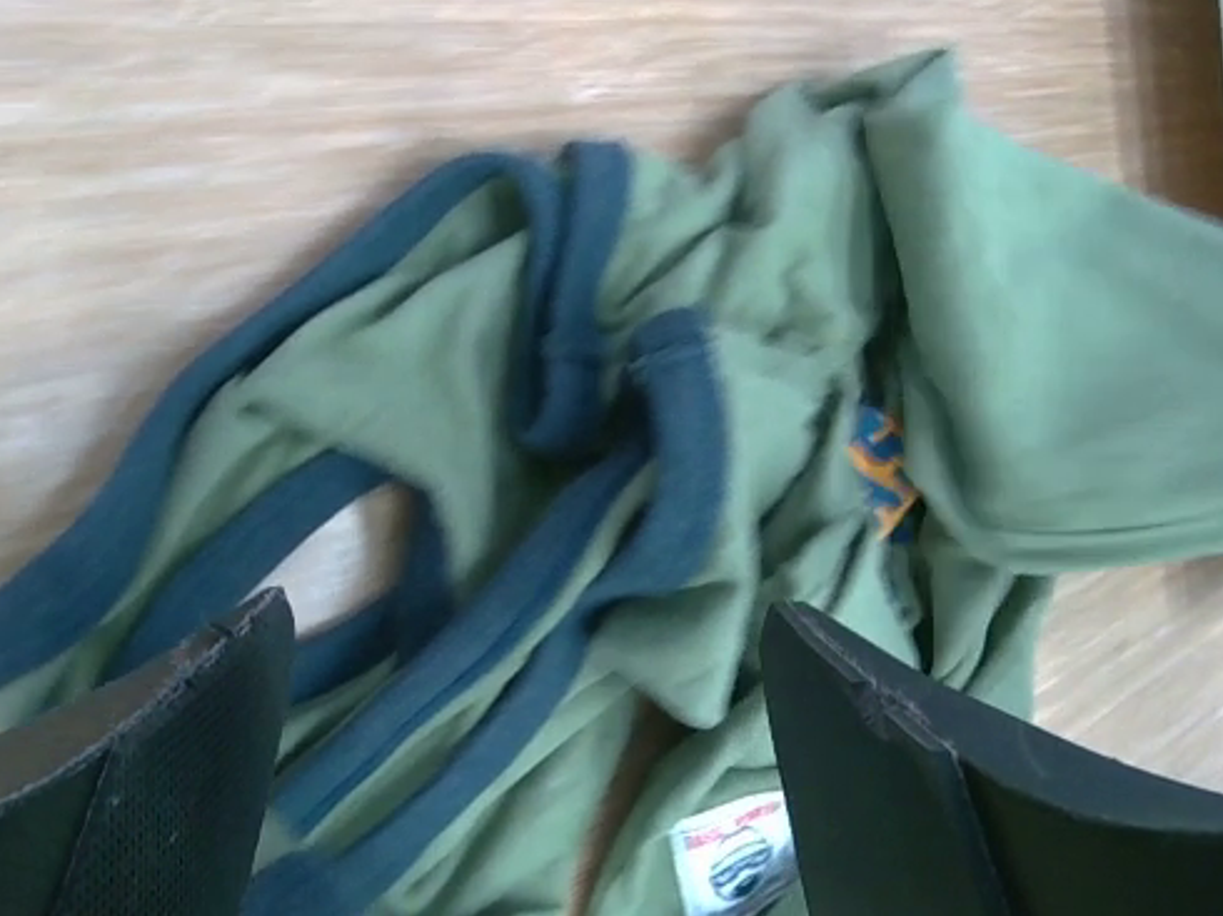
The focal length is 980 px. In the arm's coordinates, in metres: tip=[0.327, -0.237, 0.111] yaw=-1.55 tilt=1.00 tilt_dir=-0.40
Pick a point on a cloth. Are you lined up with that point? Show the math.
Cloth: pixel (650, 380)
Where the gripper would land if lowered straight down: (317, 570)
Error right in the image ≈ 0.056 m
Error up in the image ≈ 0.043 m
Image right, in the arm's axes = (cos(yaw), sin(yaw)) = (cos(-1.55), sin(-1.55)) = (0.021, -1.000)
Image up, in the arm's axes = (-sin(yaw), cos(yaw)) = (1.000, 0.021)
Move = error right × image right + error up × image up = 0.056 × (0.021, -1.000) + 0.043 × (1.000, 0.021) = (0.044, -0.055) m
Goal = tip + move = (0.327, -0.237) + (0.044, -0.055) = (0.371, -0.292) m
Distance to move = √(0.044² + (-0.055)²) = 0.070 m
Lined up (within 0.02 m)? 0.070 ≥ 0.02, so no
